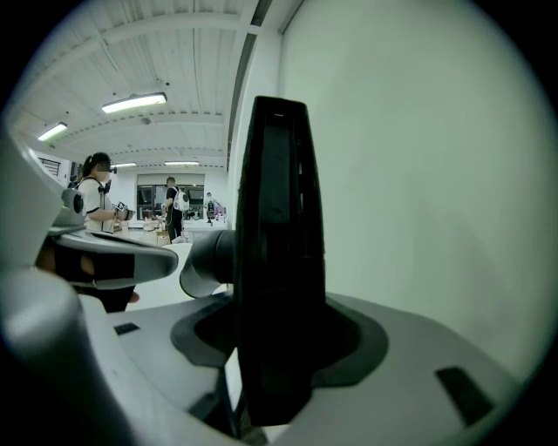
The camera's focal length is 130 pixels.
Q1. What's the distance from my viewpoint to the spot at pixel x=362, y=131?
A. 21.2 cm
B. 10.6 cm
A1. A. 21.2 cm

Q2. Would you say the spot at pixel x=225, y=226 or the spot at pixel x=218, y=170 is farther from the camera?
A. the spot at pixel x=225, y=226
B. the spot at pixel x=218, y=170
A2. B. the spot at pixel x=218, y=170

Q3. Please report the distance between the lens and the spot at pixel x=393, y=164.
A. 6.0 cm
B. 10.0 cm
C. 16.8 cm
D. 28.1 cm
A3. C. 16.8 cm

